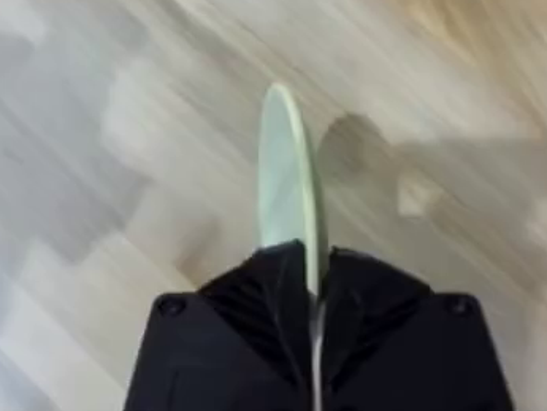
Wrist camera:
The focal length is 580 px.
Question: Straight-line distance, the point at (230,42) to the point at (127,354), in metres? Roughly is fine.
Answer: The point at (230,42) and the point at (127,354) are 0.23 m apart.

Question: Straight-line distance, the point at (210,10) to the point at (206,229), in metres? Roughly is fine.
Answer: The point at (210,10) and the point at (206,229) are 0.15 m apart.

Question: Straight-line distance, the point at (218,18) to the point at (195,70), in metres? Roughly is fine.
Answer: The point at (218,18) and the point at (195,70) are 0.04 m apart.

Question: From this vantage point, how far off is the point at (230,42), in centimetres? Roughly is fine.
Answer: The estimated depth of the point at (230,42) from the camera is 39 cm.

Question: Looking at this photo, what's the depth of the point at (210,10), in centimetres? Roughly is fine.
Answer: The point at (210,10) sits 39 cm from the camera.

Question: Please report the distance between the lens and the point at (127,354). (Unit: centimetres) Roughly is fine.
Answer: The distance between the lens and the point at (127,354) is 41 cm.

